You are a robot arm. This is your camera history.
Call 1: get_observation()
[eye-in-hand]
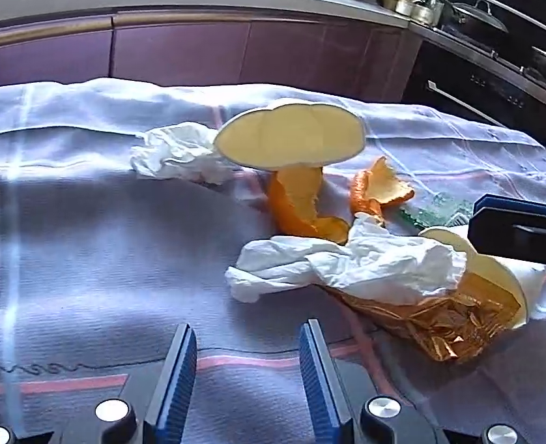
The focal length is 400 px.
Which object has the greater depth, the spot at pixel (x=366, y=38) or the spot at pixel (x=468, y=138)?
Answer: spot at pixel (x=366, y=38)
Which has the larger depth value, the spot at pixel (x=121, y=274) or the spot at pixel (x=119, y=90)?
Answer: spot at pixel (x=119, y=90)
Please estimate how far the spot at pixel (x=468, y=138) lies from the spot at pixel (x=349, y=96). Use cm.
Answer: 97.4
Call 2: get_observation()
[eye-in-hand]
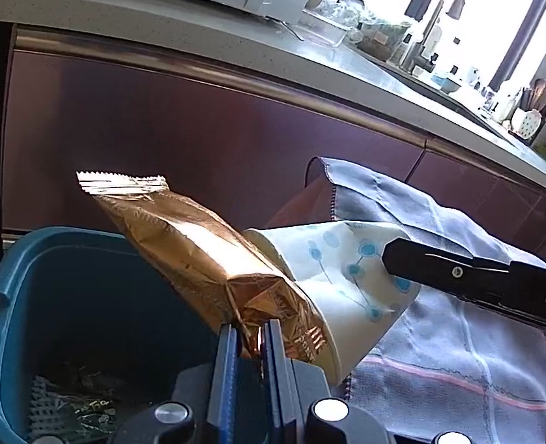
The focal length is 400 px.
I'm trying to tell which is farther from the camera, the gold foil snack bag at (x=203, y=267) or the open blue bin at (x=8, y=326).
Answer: open blue bin
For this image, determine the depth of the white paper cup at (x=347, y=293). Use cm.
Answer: 18.2
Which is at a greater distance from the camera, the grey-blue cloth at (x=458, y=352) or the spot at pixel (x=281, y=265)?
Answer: grey-blue cloth at (x=458, y=352)
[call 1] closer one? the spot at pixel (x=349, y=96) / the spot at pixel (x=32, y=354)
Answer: spot at pixel (x=32, y=354)
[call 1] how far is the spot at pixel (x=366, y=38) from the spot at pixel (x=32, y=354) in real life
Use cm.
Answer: 141.2
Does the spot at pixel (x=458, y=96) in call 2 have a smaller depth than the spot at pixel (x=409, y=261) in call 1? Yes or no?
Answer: no
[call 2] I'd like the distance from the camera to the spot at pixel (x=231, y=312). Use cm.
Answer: 12.6
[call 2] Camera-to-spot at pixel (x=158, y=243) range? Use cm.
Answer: 13.4
